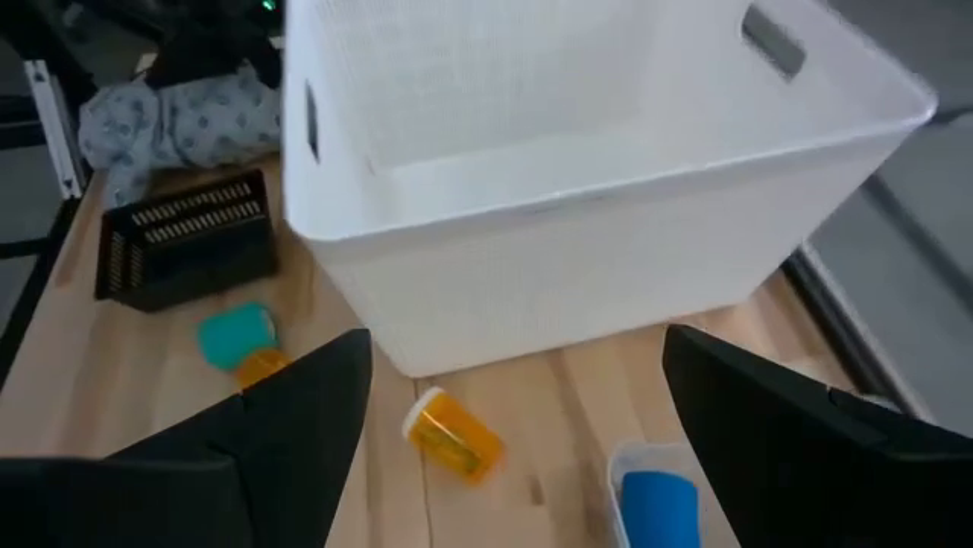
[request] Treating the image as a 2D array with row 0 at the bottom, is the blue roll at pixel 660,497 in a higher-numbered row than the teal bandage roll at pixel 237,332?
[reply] no
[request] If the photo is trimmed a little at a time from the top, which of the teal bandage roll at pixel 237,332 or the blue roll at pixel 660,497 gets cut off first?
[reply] the teal bandage roll
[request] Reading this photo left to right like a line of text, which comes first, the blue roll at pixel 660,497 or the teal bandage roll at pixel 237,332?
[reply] the teal bandage roll
